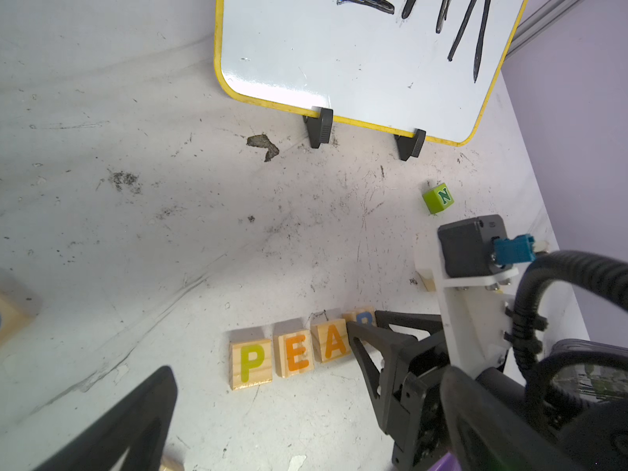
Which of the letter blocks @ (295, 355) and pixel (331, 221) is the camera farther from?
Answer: pixel (331, 221)
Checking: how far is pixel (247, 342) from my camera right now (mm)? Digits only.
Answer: 203
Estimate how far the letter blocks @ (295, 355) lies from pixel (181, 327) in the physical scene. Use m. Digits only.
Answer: 0.090
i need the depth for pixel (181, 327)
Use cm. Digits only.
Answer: 19.7
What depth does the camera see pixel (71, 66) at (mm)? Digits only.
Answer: 200
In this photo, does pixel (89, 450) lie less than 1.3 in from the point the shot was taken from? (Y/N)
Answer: N
